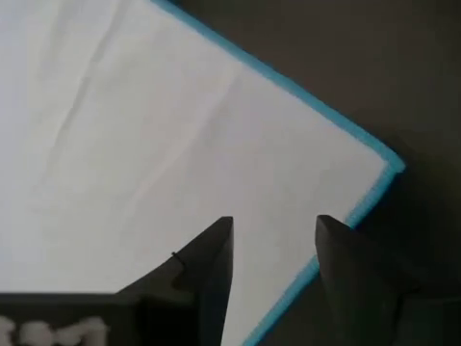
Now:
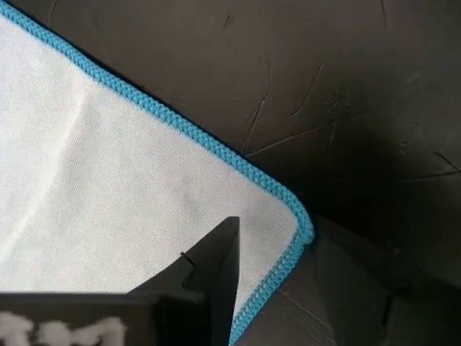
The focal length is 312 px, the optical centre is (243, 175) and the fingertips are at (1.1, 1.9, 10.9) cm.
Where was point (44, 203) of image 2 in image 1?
[186, 149]
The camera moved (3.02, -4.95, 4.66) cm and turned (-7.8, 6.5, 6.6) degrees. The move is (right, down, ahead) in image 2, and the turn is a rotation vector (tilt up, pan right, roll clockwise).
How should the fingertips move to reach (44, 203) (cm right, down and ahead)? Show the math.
In image 1: (186, 149)
Lens distortion: small
With the camera's turn undone = (186, 149) rotated by (7.8, -6.5, -6.6) degrees = (142, 113)
Disparity in x = 142 - 44 = 98 px
Pixels from centre = 142 - 243 = -101 px
Depth = (focal length × move right - pixels from centre × move ahead) / disparity = (312 × 3.02 - (-101) × 4.66) / 98 = (942.24 - (-470.66)) / 98 = 1412.9 / 98 = 14.4 cm
Right of the camera = (x - centre x) × depth / focal length = (44 - 243) × 14.4 / 312 = -9.2 cm
Down from the camera = (y - centre y) × depth / focal length = (203 - 175) × 14.4 / 312 = 1.3 cm
From the fingertips = (right, down, depth) - fingertips = (-9.2, 1.3, 14.4) - (1.1, 1.9, 10.9) = (-10.3, -0.6, 3.5) cm
If I closed now, would that point be between the fingertips? no
